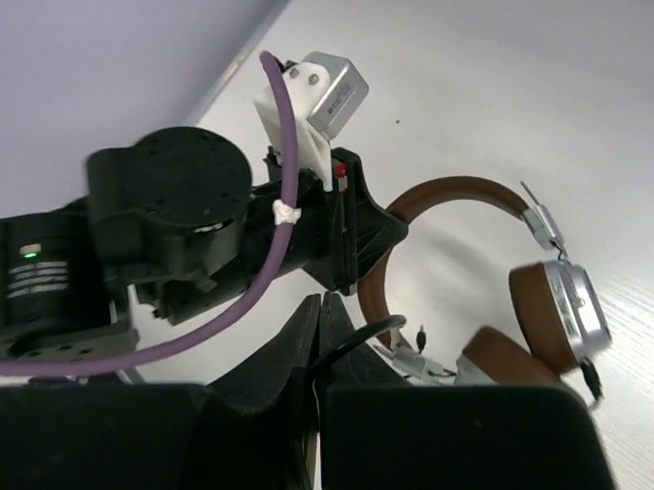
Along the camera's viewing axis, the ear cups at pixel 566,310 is 25cm out.
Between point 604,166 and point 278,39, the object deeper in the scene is point 278,39.
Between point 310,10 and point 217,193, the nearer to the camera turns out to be point 217,193.
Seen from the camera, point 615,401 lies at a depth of 37cm.
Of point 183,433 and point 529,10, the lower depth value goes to point 183,433.
